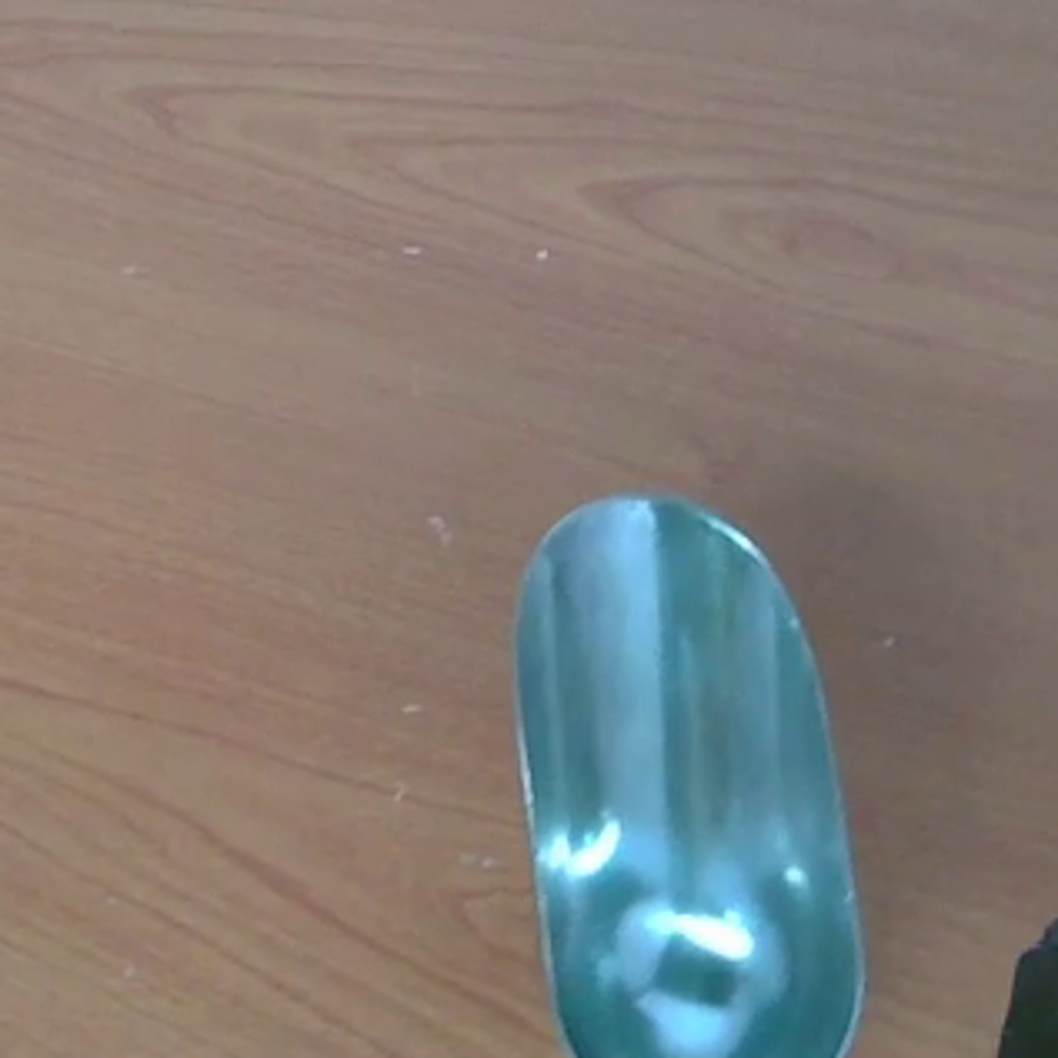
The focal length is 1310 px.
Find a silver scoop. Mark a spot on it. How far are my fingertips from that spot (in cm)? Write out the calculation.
Where the fingertips would meet: at (390, 975), depth ≈ 9.5 cm
Silver scoop: at (689, 832), depth ≈ 23.9 cm
Ahead = object depth − fingertip depth = 23.9 − 9.5 = 14.4 cm
Right of the fingertips ≈ 5.6 cm
Down from the fingertips ≈ 2.5 cm
Total distance = √(ahead² + right² + down²) = √(14.4² + 5.6² + 2.5²) = 15.7 cm
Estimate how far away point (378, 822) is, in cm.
29.1
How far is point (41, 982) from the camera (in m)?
0.284
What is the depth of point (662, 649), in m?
0.242
